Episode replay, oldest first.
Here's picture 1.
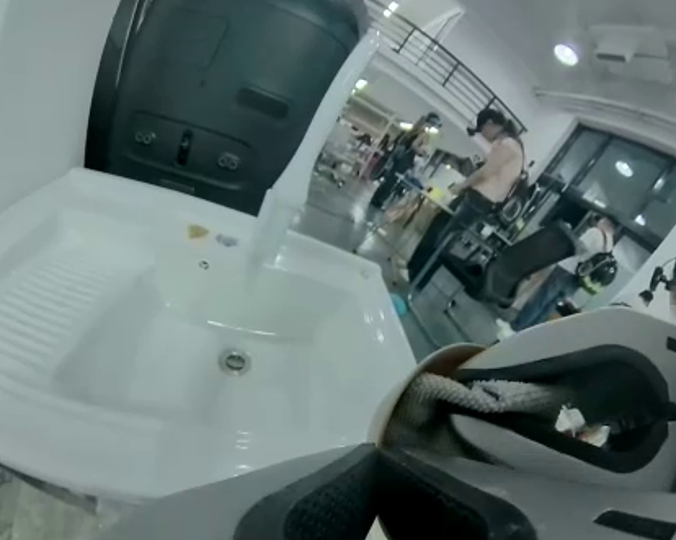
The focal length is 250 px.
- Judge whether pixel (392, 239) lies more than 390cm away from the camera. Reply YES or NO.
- NO
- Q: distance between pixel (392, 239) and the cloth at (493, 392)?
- 275.3cm
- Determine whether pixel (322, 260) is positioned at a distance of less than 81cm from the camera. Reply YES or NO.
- YES
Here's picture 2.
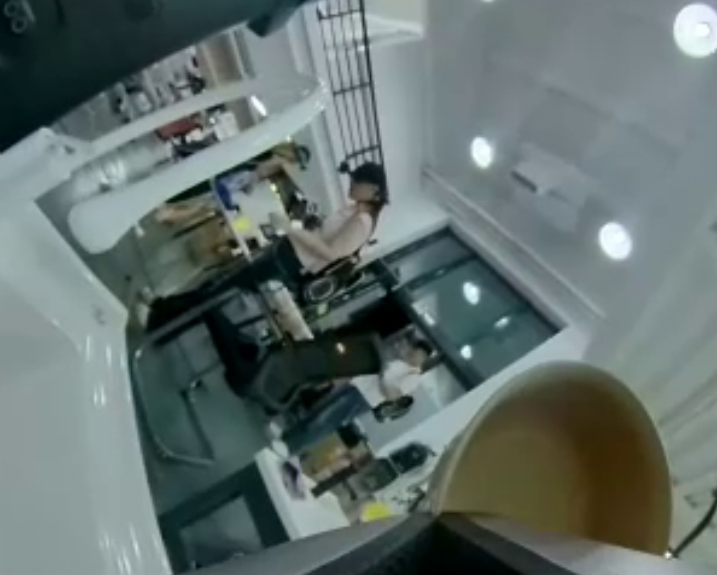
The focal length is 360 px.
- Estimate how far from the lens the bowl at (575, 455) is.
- 12.6cm
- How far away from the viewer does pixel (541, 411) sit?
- 12.4cm
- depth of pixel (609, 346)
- 200.3cm
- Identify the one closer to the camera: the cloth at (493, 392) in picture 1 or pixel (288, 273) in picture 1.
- the cloth at (493, 392) in picture 1
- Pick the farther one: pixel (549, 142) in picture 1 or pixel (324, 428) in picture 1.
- pixel (549, 142) in picture 1
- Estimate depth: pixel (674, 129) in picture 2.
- 253.1cm
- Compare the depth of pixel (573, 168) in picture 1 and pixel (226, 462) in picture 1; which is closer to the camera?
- pixel (226, 462) in picture 1
